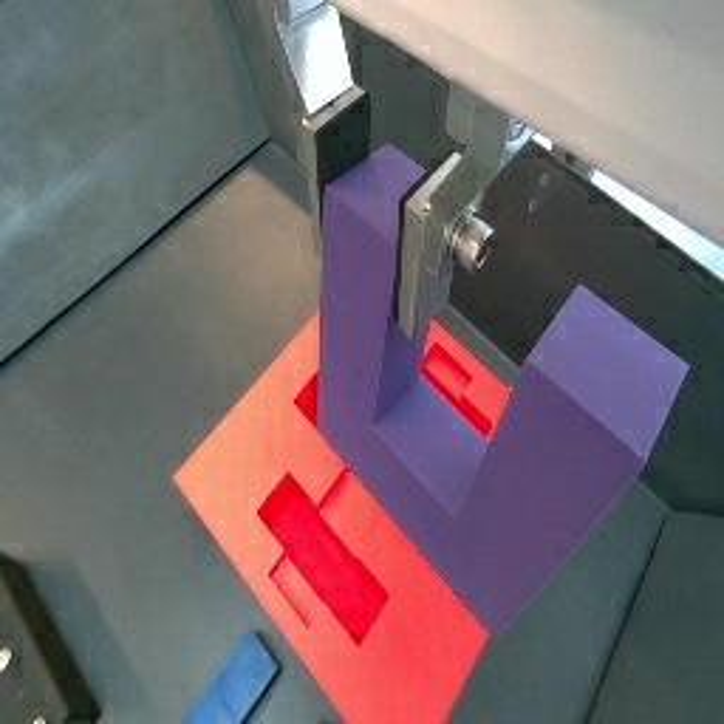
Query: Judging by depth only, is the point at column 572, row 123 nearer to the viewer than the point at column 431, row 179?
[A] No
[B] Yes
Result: B
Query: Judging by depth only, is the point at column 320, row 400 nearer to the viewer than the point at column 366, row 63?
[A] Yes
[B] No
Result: A
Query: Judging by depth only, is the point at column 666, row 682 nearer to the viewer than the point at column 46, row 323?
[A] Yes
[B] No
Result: A
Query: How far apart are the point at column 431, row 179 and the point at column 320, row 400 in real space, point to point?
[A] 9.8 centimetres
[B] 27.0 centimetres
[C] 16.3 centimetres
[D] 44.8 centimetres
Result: A
